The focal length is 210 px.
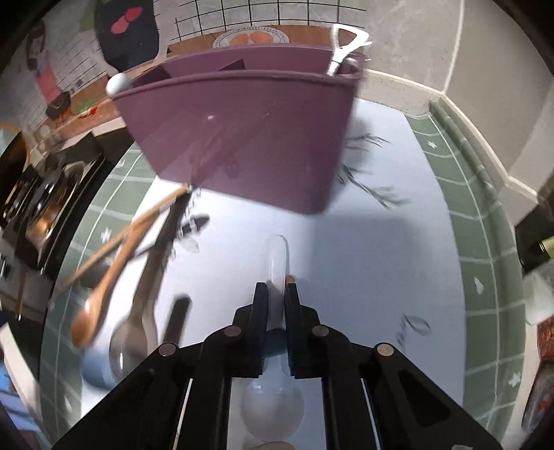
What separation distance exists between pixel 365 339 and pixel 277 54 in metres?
0.207

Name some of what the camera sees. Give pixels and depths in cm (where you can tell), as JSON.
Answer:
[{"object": "purple utensil holder", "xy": [242, 132], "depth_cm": 10.9}, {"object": "metal spoon", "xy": [135, 332], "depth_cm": 11.3}, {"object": "clear spoon", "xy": [278, 249]}, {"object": "metal utensil", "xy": [342, 48]}, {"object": "wooden spoon", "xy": [104, 294], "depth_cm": 12.6}]

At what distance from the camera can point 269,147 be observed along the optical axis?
114mm

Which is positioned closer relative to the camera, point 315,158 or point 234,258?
point 315,158

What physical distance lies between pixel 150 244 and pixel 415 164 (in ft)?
0.889

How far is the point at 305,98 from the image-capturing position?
0.262 feet

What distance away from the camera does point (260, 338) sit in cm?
7.8

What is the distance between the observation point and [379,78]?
22.3 cm

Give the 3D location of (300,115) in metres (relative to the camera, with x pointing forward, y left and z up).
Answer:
(0.089, -0.011, 0.057)

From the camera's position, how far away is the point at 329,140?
0.098 meters

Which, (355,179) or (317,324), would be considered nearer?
(317,324)

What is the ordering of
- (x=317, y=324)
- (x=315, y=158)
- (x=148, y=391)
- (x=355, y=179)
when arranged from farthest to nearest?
(x=355, y=179) > (x=315, y=158) > (x=317, y=324) > (x=148, y=391)

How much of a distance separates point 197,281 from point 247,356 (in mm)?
83

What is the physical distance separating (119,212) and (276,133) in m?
0.178

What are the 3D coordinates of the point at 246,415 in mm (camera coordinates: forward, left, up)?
(91, 18, -107)

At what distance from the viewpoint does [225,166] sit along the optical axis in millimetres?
141

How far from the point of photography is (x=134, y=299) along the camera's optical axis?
0.128 metres

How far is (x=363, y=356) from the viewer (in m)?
0.067
